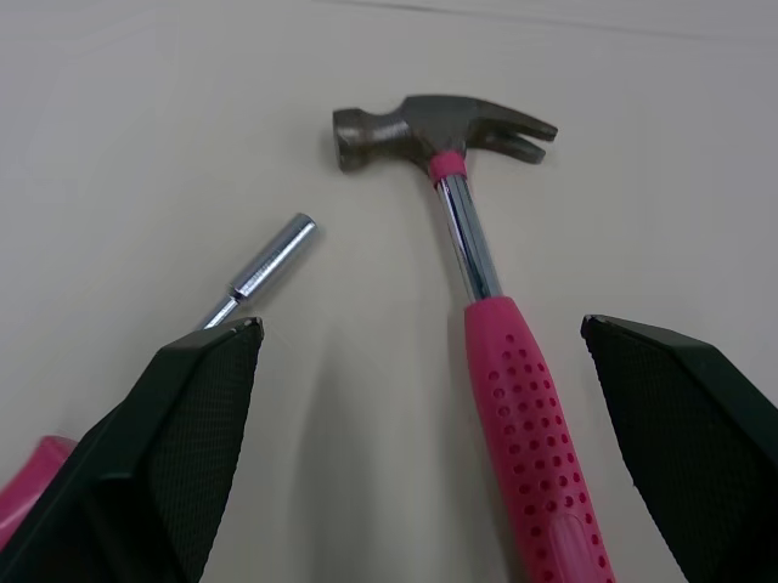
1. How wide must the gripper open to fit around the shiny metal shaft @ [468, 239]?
Approx. 0.4 inches
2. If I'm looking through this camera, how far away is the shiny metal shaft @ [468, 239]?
Approx. 6.0 inches
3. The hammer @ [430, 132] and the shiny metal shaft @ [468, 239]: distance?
Approx. 1.6 inches
